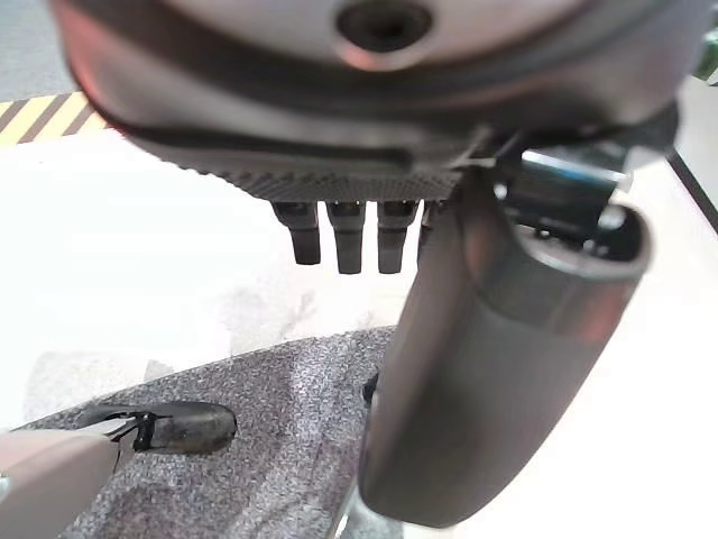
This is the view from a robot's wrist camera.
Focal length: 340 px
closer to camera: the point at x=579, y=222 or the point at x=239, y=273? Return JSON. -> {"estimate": "point at x=579, y=222"}
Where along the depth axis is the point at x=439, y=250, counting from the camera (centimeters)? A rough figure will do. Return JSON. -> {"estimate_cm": 8}
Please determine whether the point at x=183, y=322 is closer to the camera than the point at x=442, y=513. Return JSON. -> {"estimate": false}
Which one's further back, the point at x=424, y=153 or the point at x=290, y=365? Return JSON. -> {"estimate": "point at x=290, y=365"}
